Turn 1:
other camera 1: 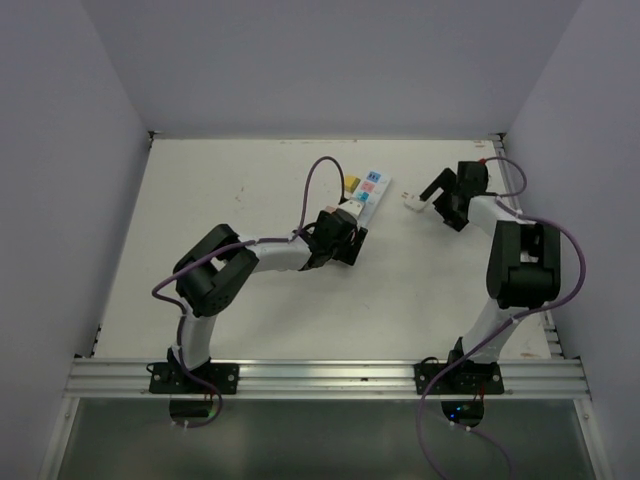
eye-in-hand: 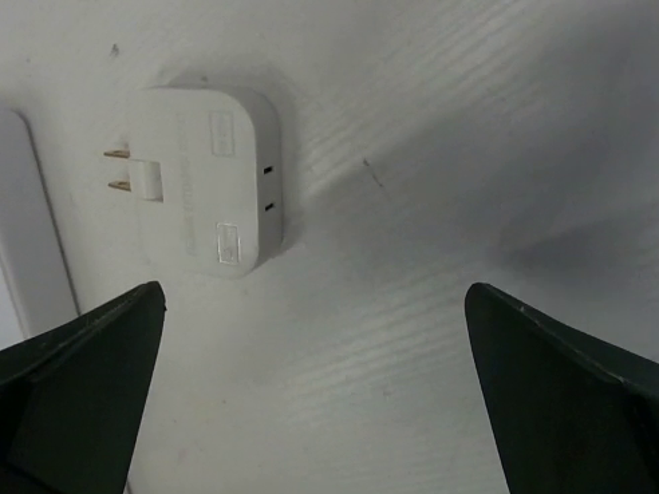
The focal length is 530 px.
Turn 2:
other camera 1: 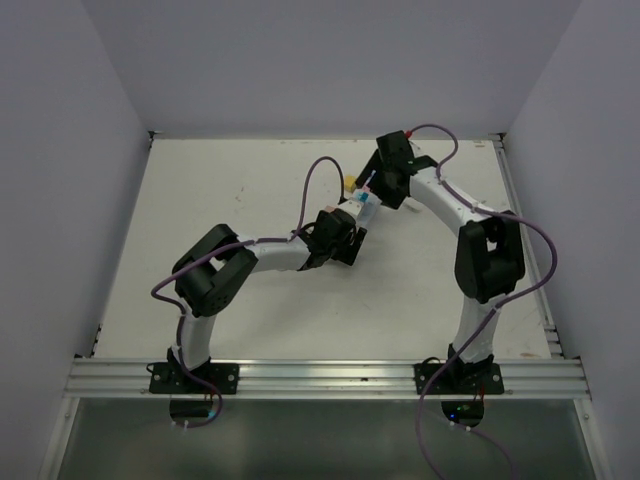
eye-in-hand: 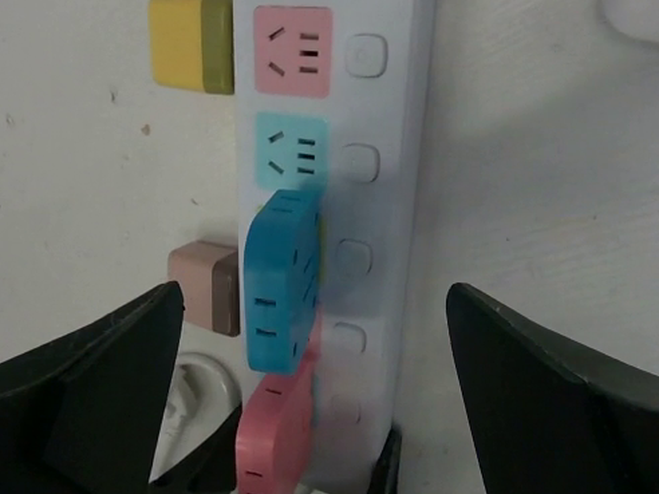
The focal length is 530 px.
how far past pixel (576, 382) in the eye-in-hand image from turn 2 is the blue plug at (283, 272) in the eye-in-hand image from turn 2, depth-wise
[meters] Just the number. 0.11
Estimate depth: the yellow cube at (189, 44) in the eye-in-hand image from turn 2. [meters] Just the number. 0.22
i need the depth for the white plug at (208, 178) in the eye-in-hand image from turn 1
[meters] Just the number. 0.17
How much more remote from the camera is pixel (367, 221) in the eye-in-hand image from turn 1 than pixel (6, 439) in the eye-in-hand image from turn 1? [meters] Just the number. 0.10
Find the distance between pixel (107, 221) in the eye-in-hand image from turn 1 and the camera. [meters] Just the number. 0.22
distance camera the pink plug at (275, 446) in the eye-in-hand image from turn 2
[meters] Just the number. 0.22
